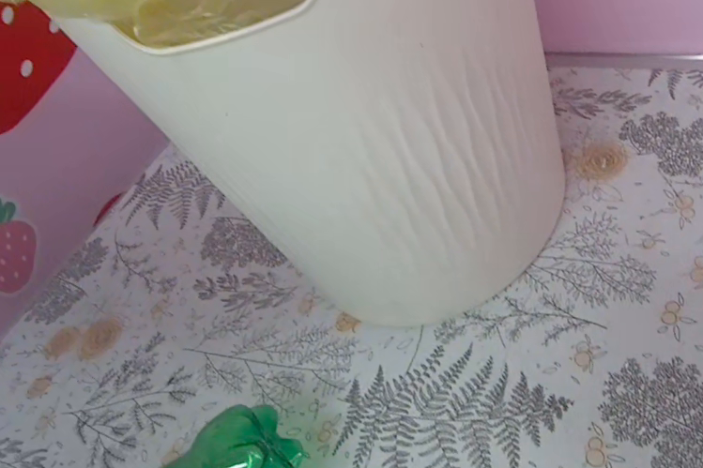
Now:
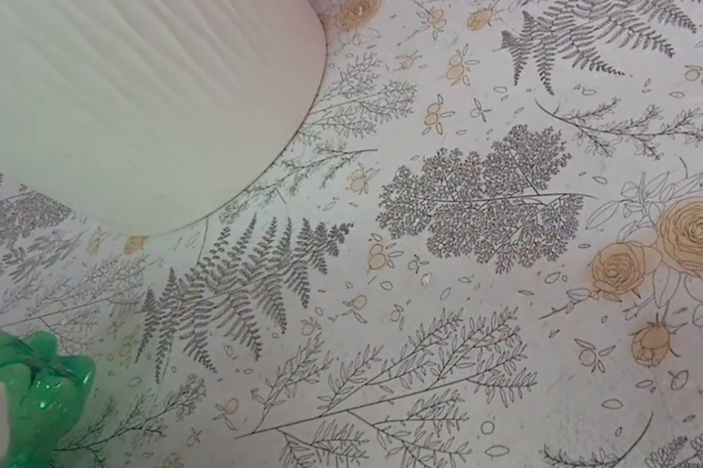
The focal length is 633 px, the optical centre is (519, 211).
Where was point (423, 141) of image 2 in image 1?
[658, 340]
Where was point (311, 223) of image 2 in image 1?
[528, 381]
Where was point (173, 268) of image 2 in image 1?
[382, 367]
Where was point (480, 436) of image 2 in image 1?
out of view
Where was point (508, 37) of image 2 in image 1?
out of view
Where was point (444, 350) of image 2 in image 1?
out of view
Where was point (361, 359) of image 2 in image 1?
out of view
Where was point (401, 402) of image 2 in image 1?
out of view
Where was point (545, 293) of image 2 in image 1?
out of view
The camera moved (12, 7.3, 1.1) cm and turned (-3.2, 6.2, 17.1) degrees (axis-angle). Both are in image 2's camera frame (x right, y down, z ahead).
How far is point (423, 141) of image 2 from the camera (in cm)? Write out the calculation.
Match in image 1: (658, 340)
Lens distortion: small, but non-square pixels can throw off triangulation
Estimated depth ≈ 39.9 cm
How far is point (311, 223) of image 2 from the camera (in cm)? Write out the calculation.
Match in image 1: (528, 381)
Lens distortion: small, but non-square pixels can throw off triangulation
Estimated depth ≈ 39.9 cm
